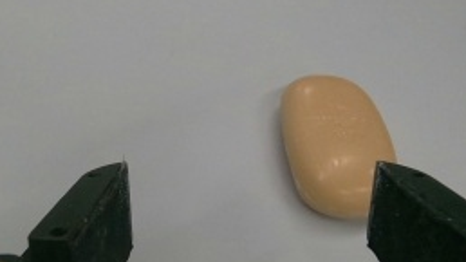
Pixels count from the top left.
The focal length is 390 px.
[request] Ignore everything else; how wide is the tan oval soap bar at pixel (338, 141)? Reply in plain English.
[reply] 0.055 m
